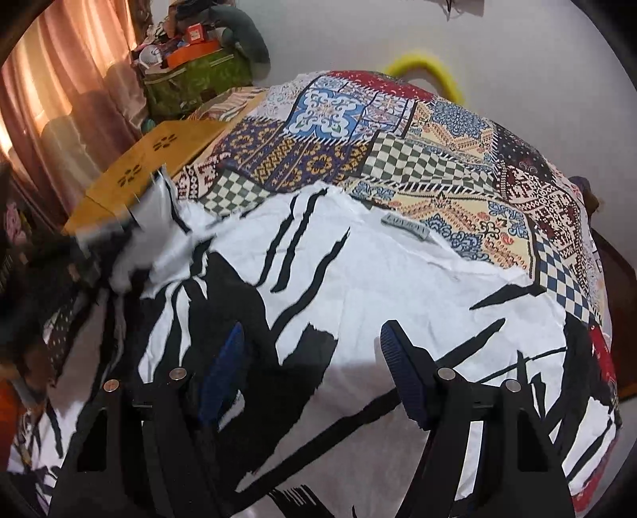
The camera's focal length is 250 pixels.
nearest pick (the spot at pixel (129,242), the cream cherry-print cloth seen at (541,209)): Not in the image
